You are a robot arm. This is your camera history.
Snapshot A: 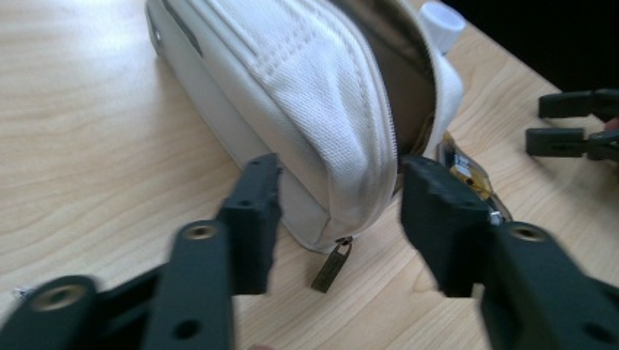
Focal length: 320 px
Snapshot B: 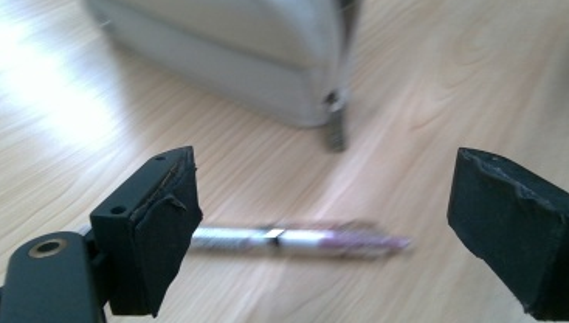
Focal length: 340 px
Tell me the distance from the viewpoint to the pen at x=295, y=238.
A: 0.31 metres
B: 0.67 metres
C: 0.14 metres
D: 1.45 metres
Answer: C
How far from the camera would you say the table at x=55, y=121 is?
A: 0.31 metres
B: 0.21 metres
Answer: B
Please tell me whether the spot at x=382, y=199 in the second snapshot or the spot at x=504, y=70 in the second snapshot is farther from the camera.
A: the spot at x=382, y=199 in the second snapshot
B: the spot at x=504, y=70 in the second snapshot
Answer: B
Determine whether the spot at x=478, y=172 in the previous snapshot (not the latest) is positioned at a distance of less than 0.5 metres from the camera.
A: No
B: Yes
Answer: B
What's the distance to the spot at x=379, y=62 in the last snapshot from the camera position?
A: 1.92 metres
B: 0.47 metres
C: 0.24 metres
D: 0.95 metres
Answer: C
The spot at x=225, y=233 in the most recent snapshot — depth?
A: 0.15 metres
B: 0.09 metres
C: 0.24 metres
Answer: A
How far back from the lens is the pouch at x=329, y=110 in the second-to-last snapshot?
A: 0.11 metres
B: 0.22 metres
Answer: A
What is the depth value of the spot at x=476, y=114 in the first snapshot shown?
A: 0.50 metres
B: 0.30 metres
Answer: B
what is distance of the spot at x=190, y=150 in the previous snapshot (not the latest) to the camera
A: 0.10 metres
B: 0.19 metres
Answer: B
